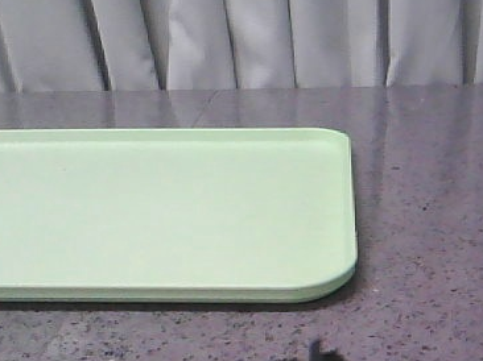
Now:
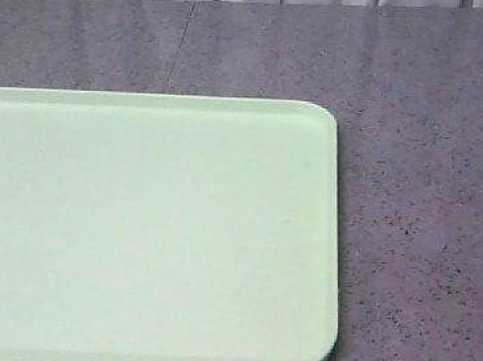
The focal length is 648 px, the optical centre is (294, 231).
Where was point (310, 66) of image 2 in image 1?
[324, 118]
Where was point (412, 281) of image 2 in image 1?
[433, 238]
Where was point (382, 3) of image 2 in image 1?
[389, 83]
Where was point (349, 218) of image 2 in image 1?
[365, 201]
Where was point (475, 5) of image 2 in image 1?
[477, 81]
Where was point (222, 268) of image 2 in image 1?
[238, 233]
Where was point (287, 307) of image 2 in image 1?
[304, 256]
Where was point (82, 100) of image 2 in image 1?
[108, 139]
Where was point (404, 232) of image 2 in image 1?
[422, 208]
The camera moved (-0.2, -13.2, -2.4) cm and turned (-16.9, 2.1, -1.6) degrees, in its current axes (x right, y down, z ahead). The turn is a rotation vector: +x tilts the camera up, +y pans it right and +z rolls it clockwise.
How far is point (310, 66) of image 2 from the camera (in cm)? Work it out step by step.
Same point in image 1: (324, 118)
Lens distortion: small
With the camera's turn undone = (324, 118) rotated by (16.9, -2.1, 1.6) degrees = (308, -95)
Disparity in y = -95 − 66 = -161 px
Pixels from centre = -95 − 231 = -326 px
Depth = (focal length × move down − pixels from centre × move ahead) ÷ disparity = (648 × (-13.2) − (-326) × (-2.4)) ÷ (-161) = (-8553.6 − 782.4) ÷ (-161) = -9336 ÷ (-161) = 58.0 cm
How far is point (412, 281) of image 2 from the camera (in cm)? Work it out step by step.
Same point in image 1: (433, 238)
Lens distortion: small
With the camera's turn undone = (433, 238) rotated by (16.9, -2.1, 1.6) degrees = (416, 46)
Disparity in y = 46 − 281 = -235 px
Pixels from centre = 46 − 231 = -185 px
Depth = (focal length × move down − pixels from centre × move ahead) ÷ disparity = (648 × (-13.2) − (-185) × (-2.4)) ÷ (-235) = (-8553.6 − 444) ÷ (-235) = -8997.6 ÷ (-235) = 38.3 cm
